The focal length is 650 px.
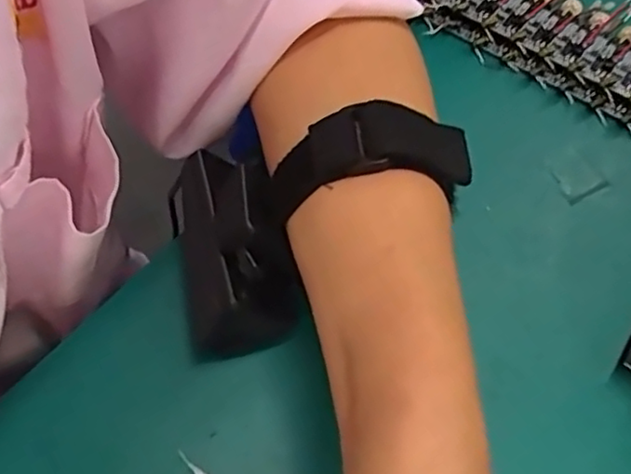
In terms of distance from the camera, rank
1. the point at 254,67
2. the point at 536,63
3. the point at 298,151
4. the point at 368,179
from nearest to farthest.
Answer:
the point at 368,179 < the point at 298,151 < the point at 254,67 < the point at 536,63

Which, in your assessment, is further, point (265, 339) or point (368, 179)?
point (265, 339)

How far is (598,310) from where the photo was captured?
0.258m

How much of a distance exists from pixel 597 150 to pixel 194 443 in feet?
0.724

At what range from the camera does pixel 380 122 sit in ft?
0.652

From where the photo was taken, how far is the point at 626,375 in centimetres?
23.9

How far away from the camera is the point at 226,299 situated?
0.210m

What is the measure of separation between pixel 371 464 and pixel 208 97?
156 millimetres

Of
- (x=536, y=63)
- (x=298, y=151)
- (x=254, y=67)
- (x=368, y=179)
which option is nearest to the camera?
(x=368, y=179)

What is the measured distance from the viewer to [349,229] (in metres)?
0.189

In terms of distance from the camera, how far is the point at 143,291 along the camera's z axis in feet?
0.796

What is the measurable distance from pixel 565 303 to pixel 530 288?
1.5 centimetres

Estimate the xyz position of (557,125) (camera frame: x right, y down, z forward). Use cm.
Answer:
(11.5, -5.3, 31.2)

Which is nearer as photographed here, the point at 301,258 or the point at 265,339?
the point at 301,258

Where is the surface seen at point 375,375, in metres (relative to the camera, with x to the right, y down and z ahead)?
(0.014, 0.033, 0.156)

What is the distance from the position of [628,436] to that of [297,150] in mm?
153

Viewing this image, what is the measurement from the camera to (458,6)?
32.8 centimetres

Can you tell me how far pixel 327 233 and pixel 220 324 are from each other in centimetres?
5.1

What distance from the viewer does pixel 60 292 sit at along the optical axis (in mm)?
244

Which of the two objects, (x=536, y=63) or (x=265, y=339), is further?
(x=536, y=63)

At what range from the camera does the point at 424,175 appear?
0.654 ft

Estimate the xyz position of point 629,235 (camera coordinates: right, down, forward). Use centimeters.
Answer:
(13.2, -0.1, 27.7)

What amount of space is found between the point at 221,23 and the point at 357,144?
0.207ft
